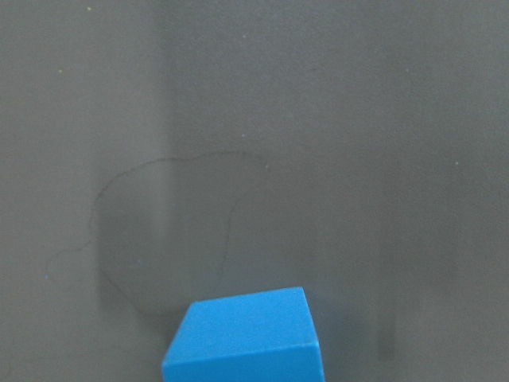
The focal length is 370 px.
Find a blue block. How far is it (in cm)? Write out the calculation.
Pixel: (257, 337)
Edge pixels: (176, 334), (316, 334)
Size in pixels = 316 - 176 = 140 px
Real size ≈ 5.2 cm
Depth = focal length × real size / size in pixels = 370 × 5.2 / 140 = 13.7 cm
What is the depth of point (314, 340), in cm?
11.8
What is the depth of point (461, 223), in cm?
16.3
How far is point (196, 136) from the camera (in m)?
0.160
